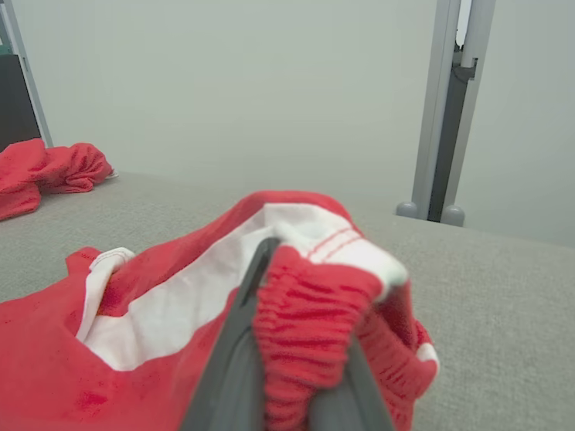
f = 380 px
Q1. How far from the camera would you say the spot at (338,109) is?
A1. Depth: 71 cm.

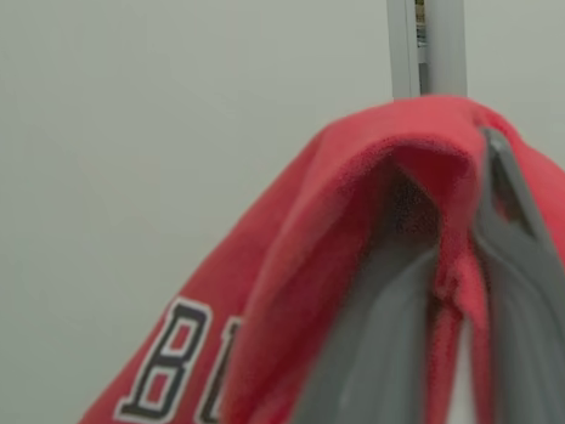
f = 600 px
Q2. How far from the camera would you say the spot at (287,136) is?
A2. Depth: 53 cm.

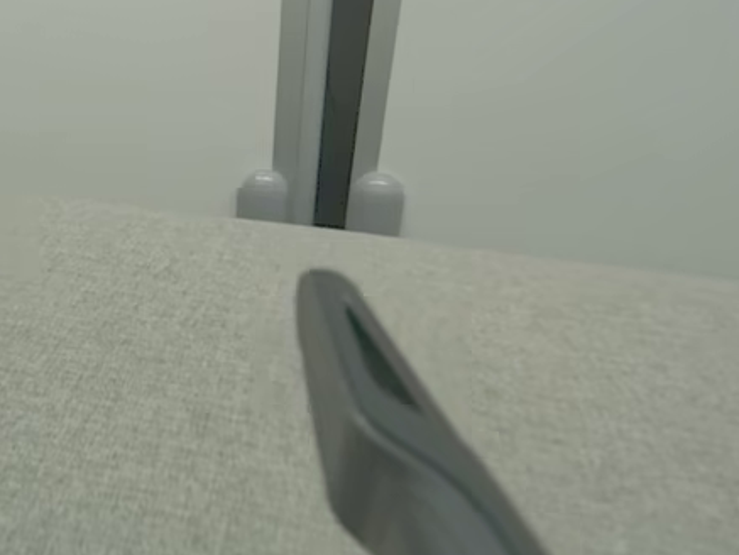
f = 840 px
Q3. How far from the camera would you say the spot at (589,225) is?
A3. Depth: 64 cm.

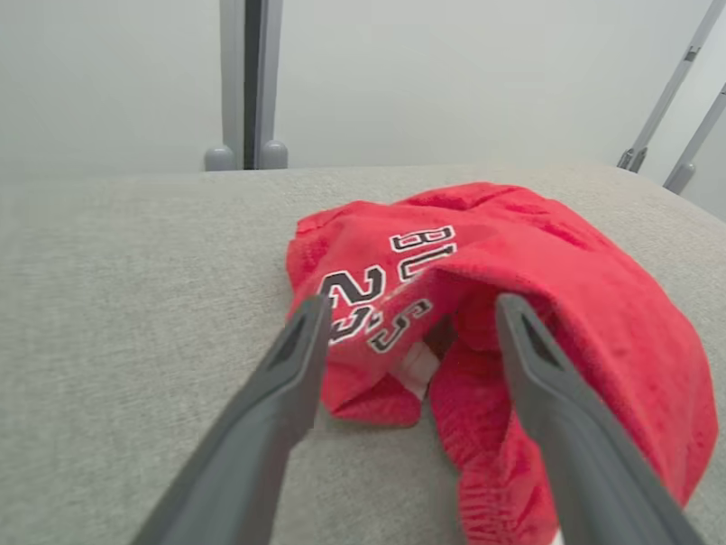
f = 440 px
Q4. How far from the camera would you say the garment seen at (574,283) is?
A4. Depth: 13 cm.

